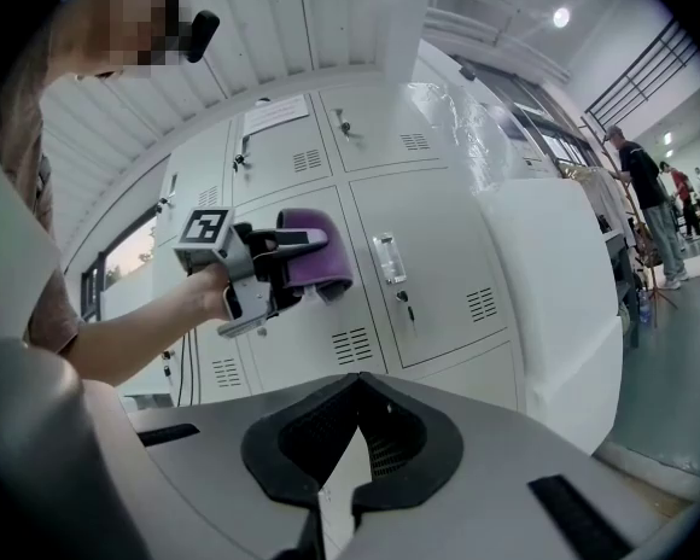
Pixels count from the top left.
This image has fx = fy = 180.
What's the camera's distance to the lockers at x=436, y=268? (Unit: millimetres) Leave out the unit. 350
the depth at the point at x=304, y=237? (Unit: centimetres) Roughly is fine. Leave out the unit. 23
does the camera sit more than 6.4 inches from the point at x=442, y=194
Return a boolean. true
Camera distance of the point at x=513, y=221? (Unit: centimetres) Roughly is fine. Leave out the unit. 32
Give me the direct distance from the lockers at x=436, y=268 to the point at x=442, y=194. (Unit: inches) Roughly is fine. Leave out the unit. 7
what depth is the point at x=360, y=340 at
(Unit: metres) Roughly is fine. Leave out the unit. 0.33
